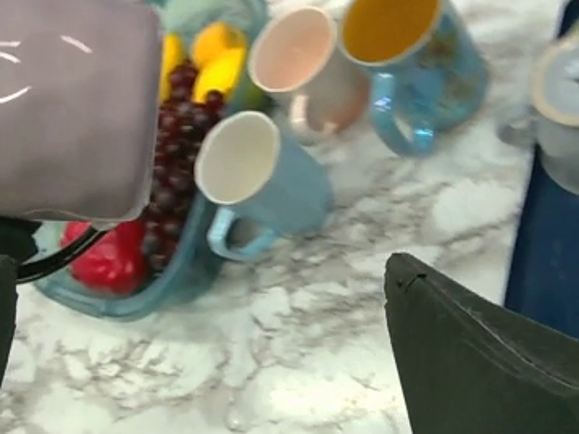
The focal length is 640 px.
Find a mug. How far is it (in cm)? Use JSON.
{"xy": [405, 36], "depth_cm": 47.0}
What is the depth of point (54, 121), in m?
0.205
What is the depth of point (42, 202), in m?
0.220
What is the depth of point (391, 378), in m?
0.486
